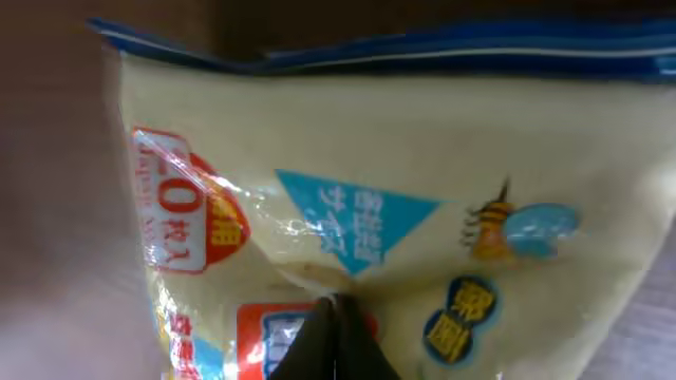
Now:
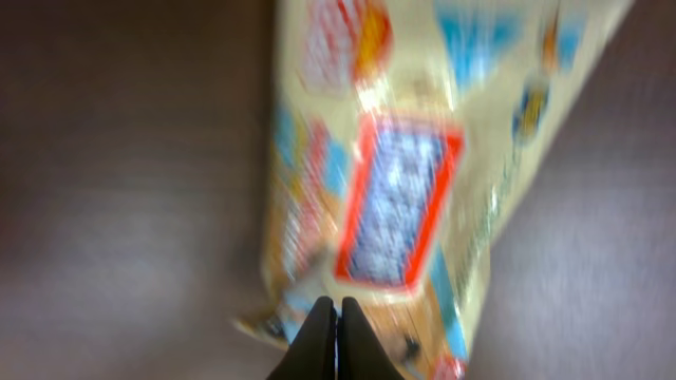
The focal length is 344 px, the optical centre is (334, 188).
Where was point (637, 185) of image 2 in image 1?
out of view
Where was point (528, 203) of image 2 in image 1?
out of view
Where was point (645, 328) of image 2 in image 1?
out of view
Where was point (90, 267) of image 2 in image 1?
[96, 341]
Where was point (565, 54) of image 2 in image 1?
moved
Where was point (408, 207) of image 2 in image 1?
out of view
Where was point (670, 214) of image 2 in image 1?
out of view
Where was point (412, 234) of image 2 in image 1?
out of view
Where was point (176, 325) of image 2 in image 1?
out of view
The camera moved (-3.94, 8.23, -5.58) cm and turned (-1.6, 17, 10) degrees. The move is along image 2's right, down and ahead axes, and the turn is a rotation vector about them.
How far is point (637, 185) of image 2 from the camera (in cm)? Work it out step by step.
Same point in image 1: out of view, so can't triangulate
Depth by eye: about 16.3 cm
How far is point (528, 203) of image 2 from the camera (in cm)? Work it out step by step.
Same point in image 1: out of view, so can't triangulate
Depth by eye: about 17.5 cm
